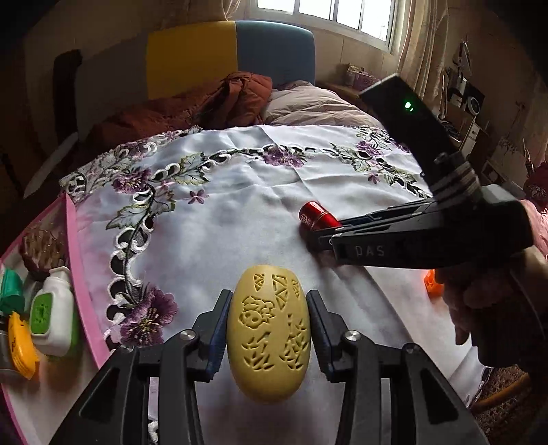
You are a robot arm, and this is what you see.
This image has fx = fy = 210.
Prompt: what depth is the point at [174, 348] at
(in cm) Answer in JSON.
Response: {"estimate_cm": 6.5}

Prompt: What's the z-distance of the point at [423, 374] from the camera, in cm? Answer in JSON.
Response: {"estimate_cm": 4.8}

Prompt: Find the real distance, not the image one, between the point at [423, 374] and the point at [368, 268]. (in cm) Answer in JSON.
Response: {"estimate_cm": 14.1}

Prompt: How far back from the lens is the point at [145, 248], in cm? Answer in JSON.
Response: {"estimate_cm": 18.2}

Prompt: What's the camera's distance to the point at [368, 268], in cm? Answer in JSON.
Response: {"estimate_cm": 18.2}

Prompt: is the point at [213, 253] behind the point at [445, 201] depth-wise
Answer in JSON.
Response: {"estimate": true}

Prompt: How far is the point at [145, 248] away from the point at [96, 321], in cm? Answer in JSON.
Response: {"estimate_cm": 8.8}

